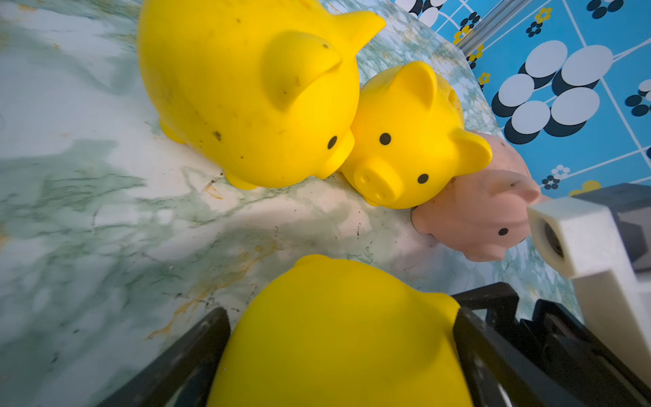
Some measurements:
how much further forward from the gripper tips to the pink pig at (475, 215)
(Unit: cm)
10.1
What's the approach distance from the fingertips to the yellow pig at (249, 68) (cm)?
3.9
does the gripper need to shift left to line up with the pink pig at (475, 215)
no
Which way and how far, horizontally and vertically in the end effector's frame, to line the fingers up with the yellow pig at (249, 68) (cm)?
3.4 to the left and 8.8 up
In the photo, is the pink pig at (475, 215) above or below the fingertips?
above
